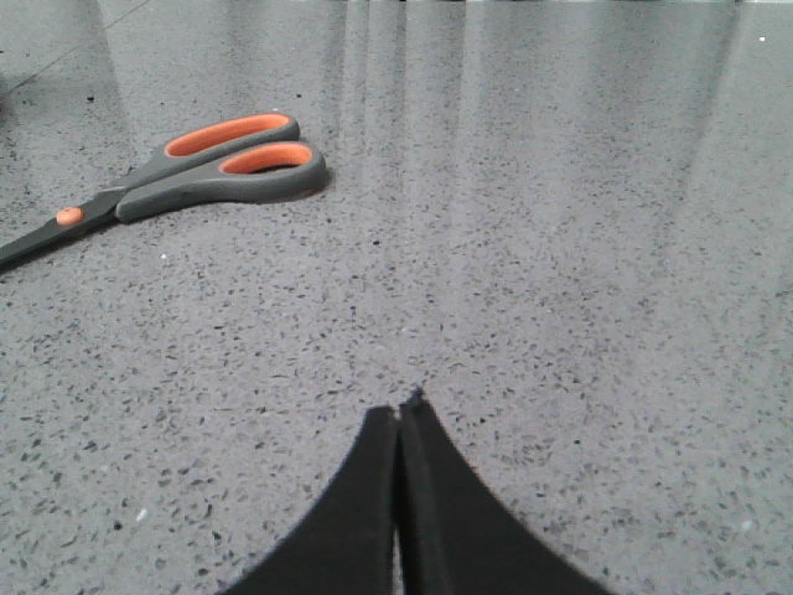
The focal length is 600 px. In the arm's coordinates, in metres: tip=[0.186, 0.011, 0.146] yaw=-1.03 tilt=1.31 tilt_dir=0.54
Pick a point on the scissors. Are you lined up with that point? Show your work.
Scissors: pixel (186, 174)
Spot straight below the gripper: (411, 560)
Gap right in the image ≈ -0.094 m
Gap up in the image ≈ 0.175 m
Image right, in the arm's axes = (cos(yaw), sin(yaw)) = (cos(-1.03), sin(-1.03)) = (0.515, -0.857)
Image up, in the arm's axes = (-sin(yaw), cos(yaw)) = (0.857, 0.515)
Move = gap right × image right + gap up × image up = -0.094 × (0.515, -0.857) + 0.175 × (0.857, 0.515) = (0.102, 0.171) m
Target = tip + move = (0.186, 0.011) + (0.102, 0.171) = (0.288, 0.182) m
Distance to move = √(0.102² + 0.171²) = 0.199 m
Lined up (within 0.02 m)? 0.199 ≥ 0.02, so no
